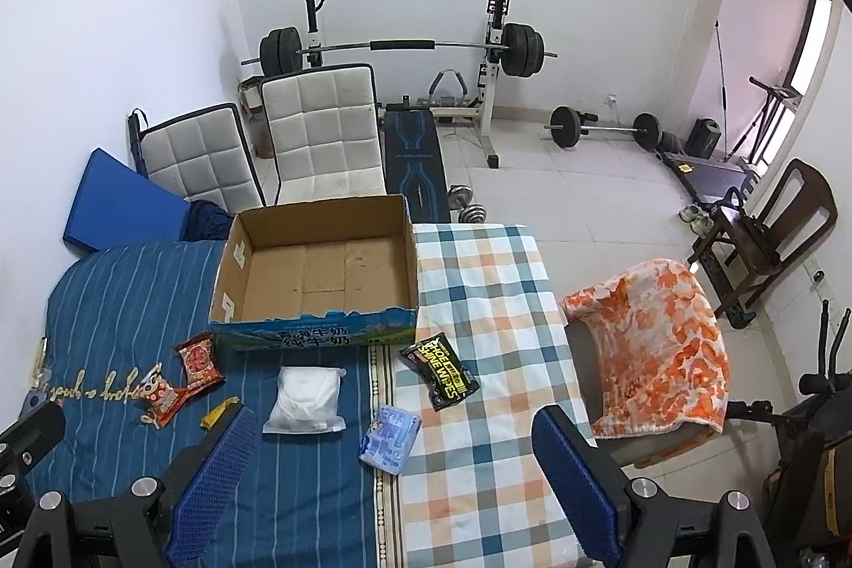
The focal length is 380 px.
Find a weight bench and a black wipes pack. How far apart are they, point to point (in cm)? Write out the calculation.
Weight bench: pixel (413, 159), depth ~ 178.1 cm
Black wipes pack: pixel (440, 370), depth ~ 58.6 cm
Offset in the image plane ~ 82.7 cm
Depth offset = 178.1 - 58.6 = 119.5 cm
Total distance = sqrt(offset in the image plane**2 + depth offset**2) = sqrt(82.7**2 + 119.5**2) = 145.3 cm
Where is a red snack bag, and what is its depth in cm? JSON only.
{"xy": [199, 362], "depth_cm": 59.5}
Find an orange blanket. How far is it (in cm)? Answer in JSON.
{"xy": [657, 342], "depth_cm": 60.5}
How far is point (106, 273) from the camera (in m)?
0.704
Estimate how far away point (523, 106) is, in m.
2.219
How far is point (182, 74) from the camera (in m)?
1.193
